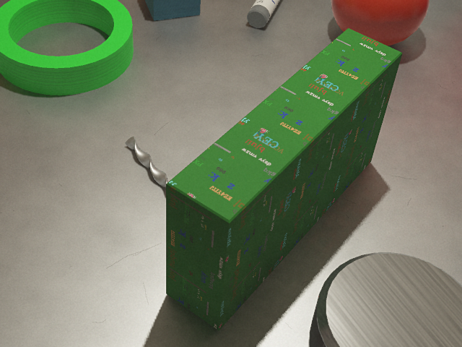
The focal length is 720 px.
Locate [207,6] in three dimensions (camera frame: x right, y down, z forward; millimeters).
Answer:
(-20, -139, 597)

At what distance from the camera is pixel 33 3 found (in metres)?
0.54

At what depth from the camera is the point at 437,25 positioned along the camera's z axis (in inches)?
23.58

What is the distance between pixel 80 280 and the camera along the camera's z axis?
40.0cm

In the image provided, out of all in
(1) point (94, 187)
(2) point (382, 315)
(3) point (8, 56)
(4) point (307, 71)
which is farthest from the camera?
(3) point (8, 56)

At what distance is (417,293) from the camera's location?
366 mm

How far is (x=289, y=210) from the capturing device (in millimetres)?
382

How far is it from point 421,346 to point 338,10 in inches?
11.39

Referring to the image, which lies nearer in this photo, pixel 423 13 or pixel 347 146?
pixel 347 146

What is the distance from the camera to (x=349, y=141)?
41.4cm

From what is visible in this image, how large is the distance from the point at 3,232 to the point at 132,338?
106mm

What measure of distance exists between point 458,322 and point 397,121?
19.1 cm

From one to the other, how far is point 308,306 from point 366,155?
115mm

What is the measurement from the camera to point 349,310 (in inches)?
14.01

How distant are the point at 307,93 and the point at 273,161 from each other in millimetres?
56

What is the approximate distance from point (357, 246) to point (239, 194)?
0.13 metres

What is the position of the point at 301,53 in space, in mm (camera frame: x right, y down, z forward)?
(55, -93, 559)

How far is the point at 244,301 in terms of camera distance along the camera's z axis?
0.39 metres

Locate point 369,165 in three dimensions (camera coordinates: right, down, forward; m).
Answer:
(0.093, -0.005, 0.478)

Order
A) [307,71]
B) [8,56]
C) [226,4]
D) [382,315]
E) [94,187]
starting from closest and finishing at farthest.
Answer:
[382,315], [307,71], [94,187], [8,56], [226,4]

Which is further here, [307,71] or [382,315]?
[307,71]

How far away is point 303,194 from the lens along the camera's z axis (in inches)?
15.34

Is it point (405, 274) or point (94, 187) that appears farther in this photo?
point (94, 187)
